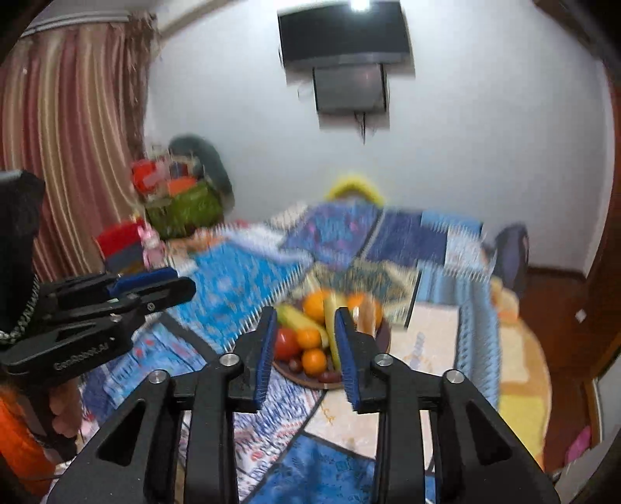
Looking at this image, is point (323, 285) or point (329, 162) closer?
point (323, 285)

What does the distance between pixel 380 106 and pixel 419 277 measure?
3.313 ft

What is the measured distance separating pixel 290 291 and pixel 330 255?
15.6 cm

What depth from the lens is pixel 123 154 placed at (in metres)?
1.309

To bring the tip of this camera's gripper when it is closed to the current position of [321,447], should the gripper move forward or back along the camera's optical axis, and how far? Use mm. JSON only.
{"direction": "forward", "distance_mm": 84}

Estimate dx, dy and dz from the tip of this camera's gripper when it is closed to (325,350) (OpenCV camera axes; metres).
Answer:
(0.030, 0.096, 0.193)

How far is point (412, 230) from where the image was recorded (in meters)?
0.598

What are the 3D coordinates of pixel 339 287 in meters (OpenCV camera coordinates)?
(0.073, 0.063, 0.487)

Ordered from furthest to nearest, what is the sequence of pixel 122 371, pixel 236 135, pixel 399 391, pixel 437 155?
pixel 236 135, pixel 437 155, pixel 122 371, pixel 399 391

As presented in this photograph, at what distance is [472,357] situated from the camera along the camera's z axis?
0.281 metres

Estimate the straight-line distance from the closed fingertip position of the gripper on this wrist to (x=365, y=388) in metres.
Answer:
0.064

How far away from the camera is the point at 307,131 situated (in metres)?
1.310

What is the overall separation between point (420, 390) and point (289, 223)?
0.636 meters

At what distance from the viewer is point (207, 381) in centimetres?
6.3

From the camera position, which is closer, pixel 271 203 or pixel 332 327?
pixel 332 327

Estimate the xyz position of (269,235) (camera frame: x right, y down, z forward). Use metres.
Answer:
(-0.093, -0.059, 0.650)

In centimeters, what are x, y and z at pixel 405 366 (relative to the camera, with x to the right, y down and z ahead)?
(3.6, 3.9, 7.3)

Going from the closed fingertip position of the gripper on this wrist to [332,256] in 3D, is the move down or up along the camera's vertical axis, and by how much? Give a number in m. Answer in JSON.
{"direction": "up", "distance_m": 0.039}

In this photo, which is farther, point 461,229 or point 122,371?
point 461,229

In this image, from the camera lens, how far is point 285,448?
0.213m

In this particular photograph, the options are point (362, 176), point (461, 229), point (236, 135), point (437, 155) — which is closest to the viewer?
point (461, 229)

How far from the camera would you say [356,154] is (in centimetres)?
128.8

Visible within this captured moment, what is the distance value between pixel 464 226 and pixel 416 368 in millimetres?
462

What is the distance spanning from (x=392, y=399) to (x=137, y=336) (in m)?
0.491

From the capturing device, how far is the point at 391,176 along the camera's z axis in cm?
128.3

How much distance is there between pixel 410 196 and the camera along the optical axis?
4.267ft

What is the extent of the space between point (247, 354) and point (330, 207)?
690 mm
